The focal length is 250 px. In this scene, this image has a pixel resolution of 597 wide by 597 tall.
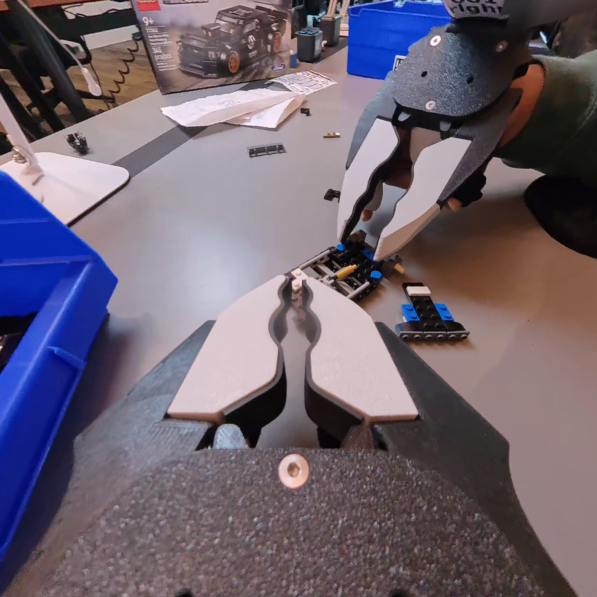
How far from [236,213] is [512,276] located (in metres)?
0.26

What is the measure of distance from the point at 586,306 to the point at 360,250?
179 millimetres

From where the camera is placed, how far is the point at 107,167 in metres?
0.31

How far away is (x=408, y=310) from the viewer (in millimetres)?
184

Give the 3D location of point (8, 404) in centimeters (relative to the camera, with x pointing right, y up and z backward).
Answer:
(-12.1, -4.4, -10.5)

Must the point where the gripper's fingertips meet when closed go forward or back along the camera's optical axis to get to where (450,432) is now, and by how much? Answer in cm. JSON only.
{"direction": "back", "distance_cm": 8.4}

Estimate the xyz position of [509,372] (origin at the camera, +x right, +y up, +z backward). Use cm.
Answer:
(14.0, -4.9, -16.6)

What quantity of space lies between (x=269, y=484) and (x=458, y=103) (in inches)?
8.71

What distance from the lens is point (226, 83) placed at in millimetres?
498

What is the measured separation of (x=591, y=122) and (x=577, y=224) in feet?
0.27

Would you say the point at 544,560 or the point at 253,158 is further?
the point at 253,158

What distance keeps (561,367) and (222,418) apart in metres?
0.22

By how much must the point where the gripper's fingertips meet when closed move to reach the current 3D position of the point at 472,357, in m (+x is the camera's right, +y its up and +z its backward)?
(0.120, -0.050, -0.028)

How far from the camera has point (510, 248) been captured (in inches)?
9.18

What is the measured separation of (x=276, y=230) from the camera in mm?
248

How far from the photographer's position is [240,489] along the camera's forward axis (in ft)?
0.15

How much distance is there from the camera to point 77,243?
148 millimetres

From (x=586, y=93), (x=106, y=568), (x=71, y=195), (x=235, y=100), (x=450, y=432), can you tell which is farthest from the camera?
(x=235, y=100)

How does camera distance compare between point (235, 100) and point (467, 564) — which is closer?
point (467, 564)

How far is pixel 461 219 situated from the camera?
0.26 m

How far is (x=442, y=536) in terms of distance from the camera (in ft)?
0.14

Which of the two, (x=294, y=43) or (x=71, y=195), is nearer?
(x=71, y=195)

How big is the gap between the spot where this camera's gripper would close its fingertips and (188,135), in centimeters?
36.0

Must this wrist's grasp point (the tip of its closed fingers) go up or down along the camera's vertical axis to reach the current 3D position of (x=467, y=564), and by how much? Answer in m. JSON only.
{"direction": "down", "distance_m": 0.051}

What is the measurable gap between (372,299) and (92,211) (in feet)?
0.97

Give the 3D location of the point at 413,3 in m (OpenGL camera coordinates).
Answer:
(0.270, 0.693, -0.588)

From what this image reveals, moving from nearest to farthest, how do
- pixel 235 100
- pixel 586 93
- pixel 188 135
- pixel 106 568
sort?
pixel 106 568, pixel 586 93, pixel 188 135, pixel 235 100
